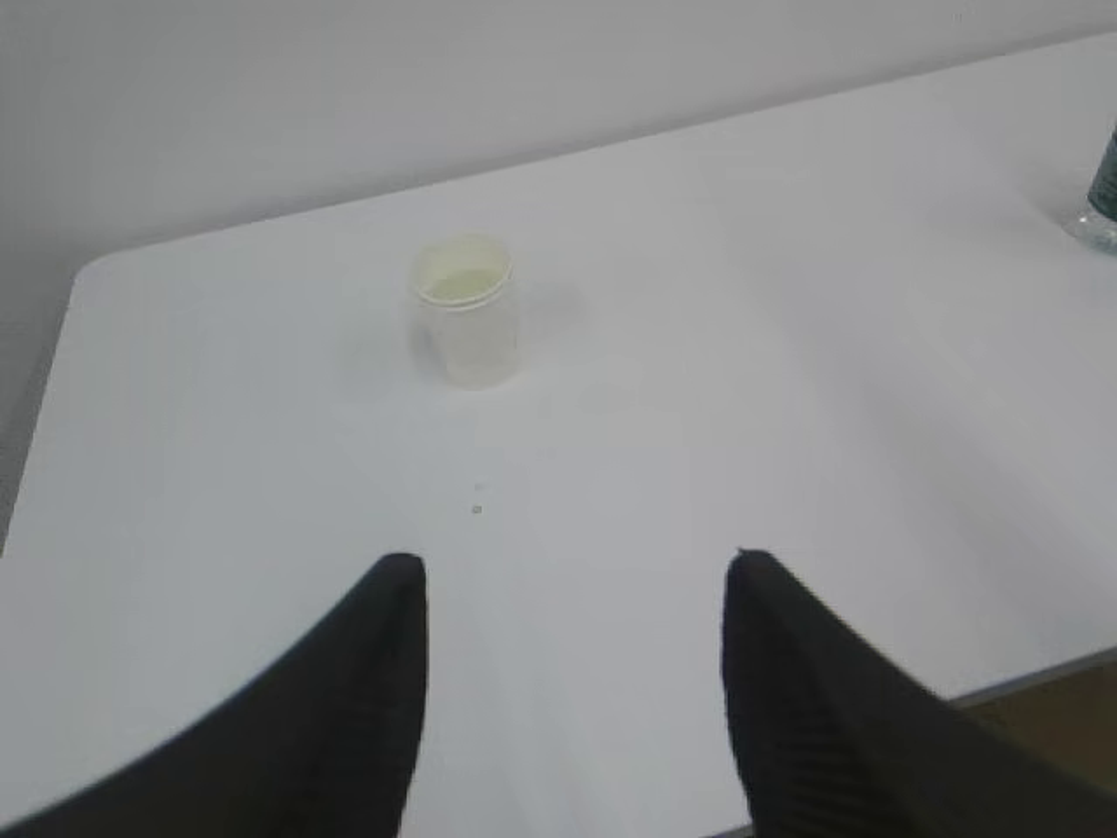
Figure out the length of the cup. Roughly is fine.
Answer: ~10 cm
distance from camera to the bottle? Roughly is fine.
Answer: ~62 cm
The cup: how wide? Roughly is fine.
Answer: ~6 cm
